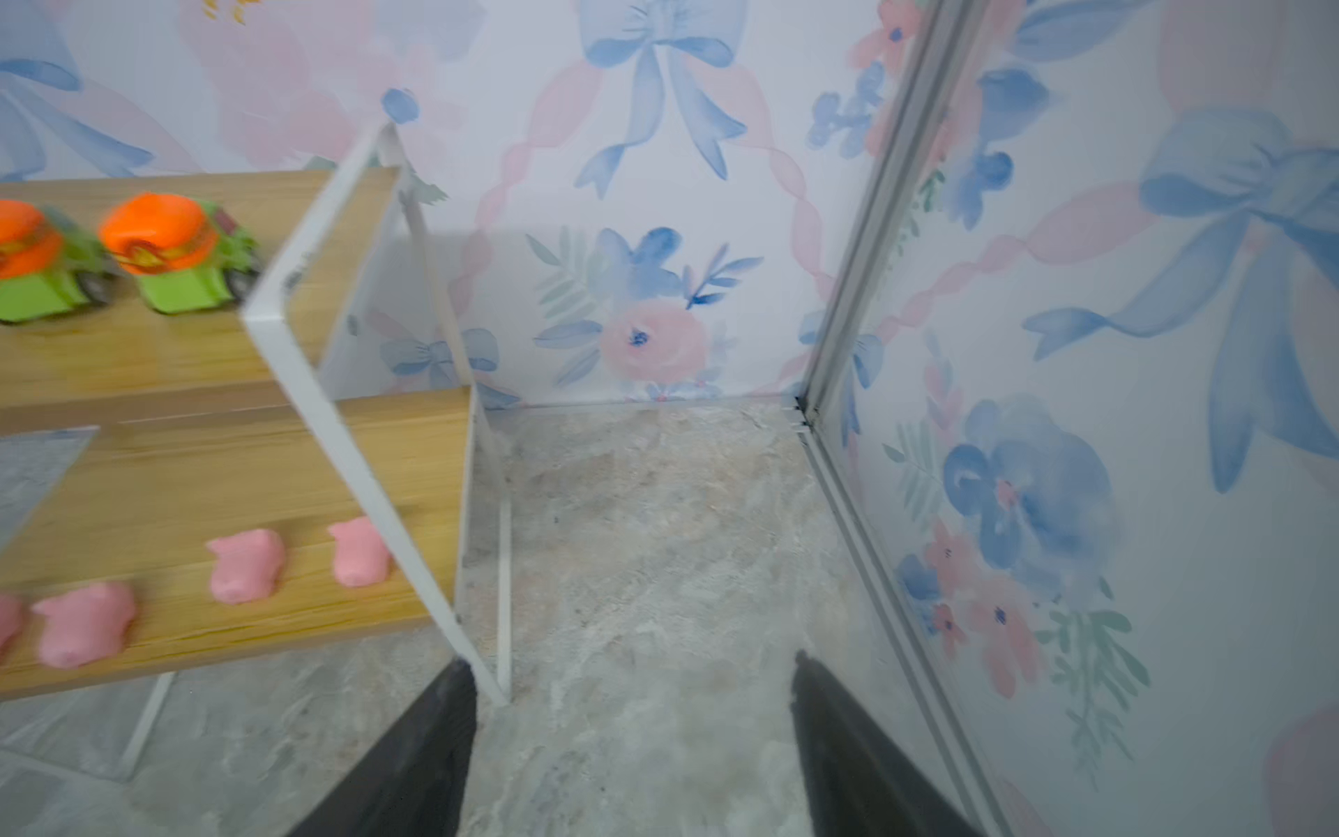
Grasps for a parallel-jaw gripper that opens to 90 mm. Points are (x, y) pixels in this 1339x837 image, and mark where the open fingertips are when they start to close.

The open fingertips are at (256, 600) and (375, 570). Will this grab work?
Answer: No

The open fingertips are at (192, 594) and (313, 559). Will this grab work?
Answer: Yes

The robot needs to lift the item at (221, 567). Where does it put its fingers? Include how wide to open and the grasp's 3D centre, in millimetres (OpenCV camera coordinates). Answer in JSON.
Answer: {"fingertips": [[203, 617], [303, 534]], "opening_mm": 60, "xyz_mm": [-228, 89, 285]}

